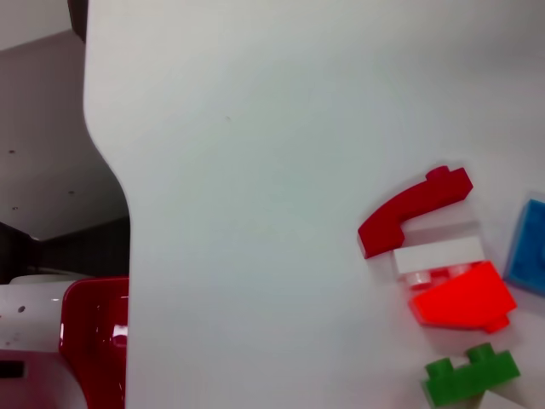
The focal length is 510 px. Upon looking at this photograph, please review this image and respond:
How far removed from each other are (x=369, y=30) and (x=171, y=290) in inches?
5.75

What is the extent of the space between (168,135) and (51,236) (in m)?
0.859

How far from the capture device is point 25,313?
29.63 inches

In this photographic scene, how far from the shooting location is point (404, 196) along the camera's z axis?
0.659ft

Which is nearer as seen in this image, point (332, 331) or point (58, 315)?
point (332, 331)

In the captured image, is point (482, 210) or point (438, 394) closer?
point (438, 394)

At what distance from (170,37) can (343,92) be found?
89 millimetres

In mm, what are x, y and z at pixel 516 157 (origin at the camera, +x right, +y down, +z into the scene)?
(98, -20, 213)

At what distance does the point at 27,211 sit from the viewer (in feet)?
2.873

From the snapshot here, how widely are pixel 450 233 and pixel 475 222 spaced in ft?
0.035

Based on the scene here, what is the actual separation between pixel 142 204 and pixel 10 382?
42.6 centimetres

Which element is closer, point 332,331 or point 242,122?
point 332,331

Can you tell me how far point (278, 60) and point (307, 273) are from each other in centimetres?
10.0

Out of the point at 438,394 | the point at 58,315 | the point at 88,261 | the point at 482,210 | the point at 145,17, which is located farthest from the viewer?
the point at 88,261

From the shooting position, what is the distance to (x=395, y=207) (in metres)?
0.200

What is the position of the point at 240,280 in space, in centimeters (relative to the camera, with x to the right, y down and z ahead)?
(-1.5, 3.0, 21.3)

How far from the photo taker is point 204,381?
0.203 m

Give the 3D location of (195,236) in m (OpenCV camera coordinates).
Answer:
(-0.035, 0.013, 0.221)

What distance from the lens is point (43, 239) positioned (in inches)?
39.78

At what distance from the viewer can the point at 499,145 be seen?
0.215 m

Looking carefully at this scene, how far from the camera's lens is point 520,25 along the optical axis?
22.9cm

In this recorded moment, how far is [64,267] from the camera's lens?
3.315ft

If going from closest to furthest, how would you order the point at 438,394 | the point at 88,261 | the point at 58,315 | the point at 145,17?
the point at 438,394 < the point at 145,17 < the point at 58,315 < the point at 88,261
